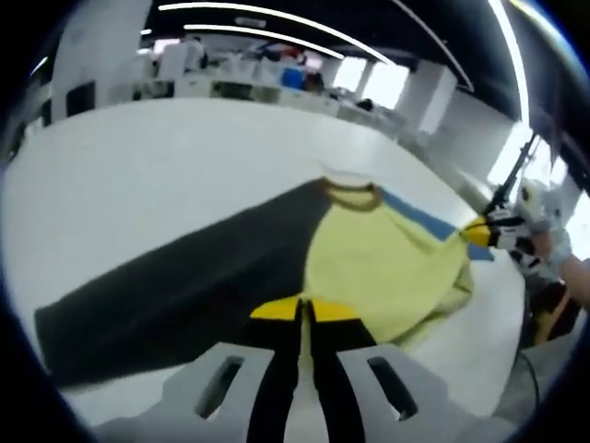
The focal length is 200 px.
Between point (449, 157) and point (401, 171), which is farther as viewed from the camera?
point (449, 157)

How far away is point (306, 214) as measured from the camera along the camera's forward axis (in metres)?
0.25

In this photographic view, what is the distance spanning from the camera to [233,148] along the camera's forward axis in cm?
34.9

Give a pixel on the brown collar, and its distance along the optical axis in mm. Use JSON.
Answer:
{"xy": [350, 195], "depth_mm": 331}

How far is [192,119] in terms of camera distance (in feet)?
1.37

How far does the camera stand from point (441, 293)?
161mm

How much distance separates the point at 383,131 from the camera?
2.32 meters

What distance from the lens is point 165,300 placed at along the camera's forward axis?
118 millimetres

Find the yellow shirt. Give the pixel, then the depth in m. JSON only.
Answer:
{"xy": [383, 272], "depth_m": 0.216}

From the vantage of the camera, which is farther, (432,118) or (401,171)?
(432,118)

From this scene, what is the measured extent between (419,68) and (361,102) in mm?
2345

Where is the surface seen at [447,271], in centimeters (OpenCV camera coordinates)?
(17.7, 6.7, 18.6)

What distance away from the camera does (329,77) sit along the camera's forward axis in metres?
4.78

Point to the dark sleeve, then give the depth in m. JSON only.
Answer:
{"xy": [156, 295], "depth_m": 0.117}

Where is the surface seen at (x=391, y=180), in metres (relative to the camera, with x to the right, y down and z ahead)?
(0.233, -0.096, 0.474)

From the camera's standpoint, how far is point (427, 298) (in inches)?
6.20

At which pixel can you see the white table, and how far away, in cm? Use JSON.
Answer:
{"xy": [137, 175], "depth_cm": 21.1}

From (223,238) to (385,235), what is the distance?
224 mm

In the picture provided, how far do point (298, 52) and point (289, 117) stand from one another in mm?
5640

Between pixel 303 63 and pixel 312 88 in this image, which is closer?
pixel 312 88

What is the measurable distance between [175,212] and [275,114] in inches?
22.28
